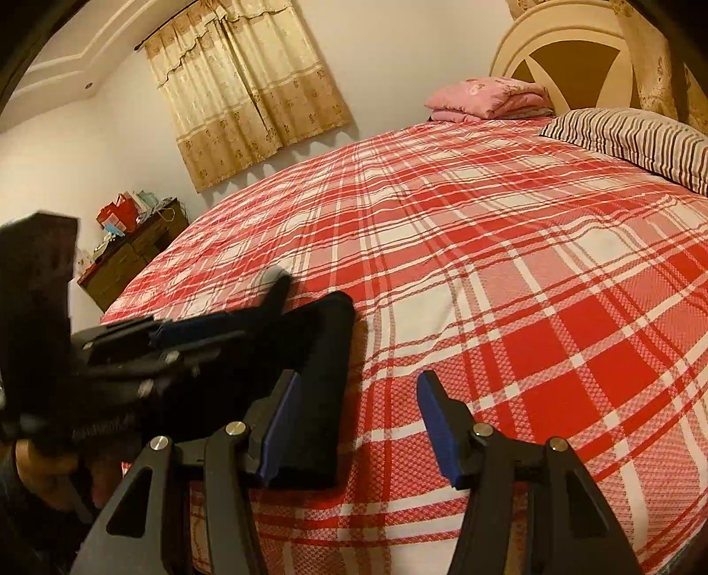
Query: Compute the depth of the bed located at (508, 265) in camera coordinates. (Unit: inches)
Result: 8 inches
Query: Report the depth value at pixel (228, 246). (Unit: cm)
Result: 55 centimetres
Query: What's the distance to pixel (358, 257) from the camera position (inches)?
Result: 12 inches
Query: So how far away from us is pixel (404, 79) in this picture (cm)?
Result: 168 centimetres
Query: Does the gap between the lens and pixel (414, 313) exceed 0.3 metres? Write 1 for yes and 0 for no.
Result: 0
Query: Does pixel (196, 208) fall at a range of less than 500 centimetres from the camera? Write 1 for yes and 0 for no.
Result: 1
